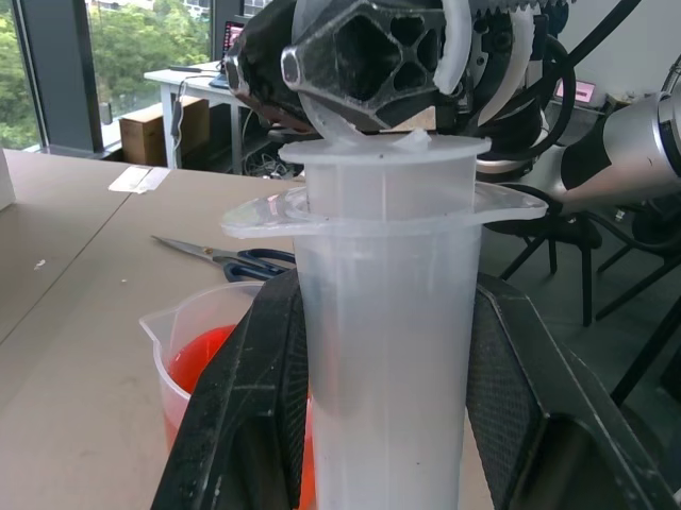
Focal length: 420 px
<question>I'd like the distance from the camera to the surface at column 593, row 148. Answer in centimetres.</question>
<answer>Approximately 29.9 centimetres.</answer>
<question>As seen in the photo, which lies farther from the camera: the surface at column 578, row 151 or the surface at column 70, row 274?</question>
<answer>The surface at column 70, row 274.</answer>
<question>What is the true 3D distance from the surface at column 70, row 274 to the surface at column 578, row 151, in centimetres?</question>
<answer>Approximately 45.1 centimetres.</answer>
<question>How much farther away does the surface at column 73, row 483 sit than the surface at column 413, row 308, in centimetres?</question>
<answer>Approximately 15.6 centimetres.</answer>
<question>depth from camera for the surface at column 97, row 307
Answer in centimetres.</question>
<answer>Approximately 36.0 centimetres.</answer>
